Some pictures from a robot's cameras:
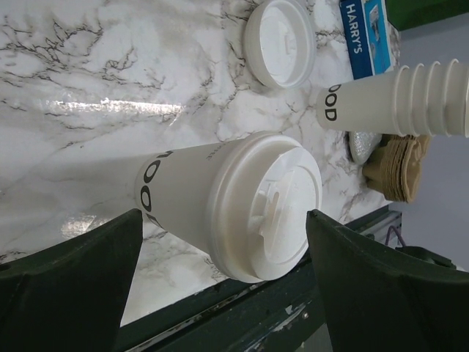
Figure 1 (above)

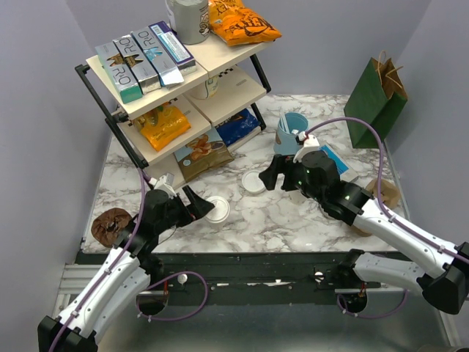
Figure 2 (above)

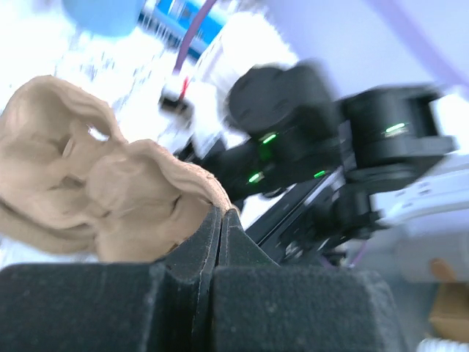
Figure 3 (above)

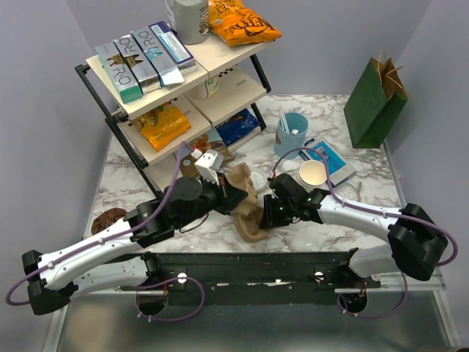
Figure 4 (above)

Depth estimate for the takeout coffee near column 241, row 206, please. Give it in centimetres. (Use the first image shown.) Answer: 13.4
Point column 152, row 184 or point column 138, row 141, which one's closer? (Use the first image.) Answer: point column 152, row 184
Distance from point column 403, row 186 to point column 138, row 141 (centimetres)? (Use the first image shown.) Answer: 47.2
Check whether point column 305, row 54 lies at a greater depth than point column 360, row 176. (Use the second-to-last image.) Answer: yes
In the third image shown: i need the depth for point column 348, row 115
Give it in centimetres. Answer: 23.9
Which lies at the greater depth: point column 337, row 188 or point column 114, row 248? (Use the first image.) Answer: point column 337, row 188
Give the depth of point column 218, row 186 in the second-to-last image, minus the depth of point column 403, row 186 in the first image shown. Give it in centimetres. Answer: -36.2
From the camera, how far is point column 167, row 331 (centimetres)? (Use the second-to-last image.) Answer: 4.4
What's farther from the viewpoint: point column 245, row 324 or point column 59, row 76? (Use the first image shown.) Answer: point column 245, row 324
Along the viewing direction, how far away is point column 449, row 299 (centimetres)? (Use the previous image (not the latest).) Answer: 65.1
